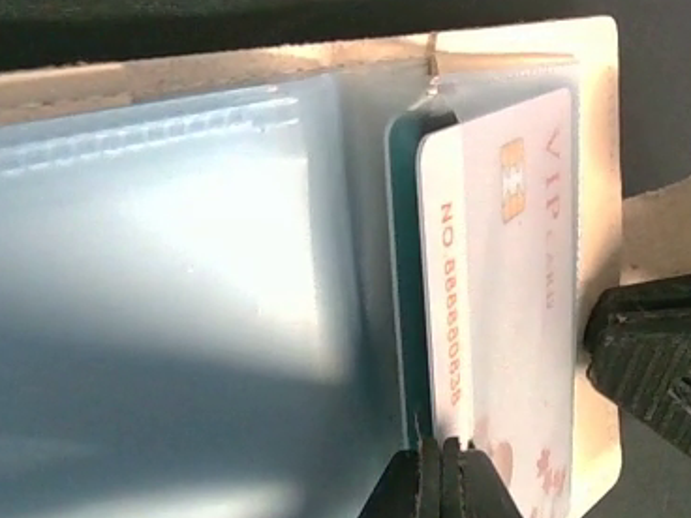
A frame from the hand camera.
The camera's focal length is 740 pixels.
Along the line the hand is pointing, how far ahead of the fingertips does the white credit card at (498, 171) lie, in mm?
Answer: 30 mm
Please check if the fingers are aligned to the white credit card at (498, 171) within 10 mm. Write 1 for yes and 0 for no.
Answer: 0
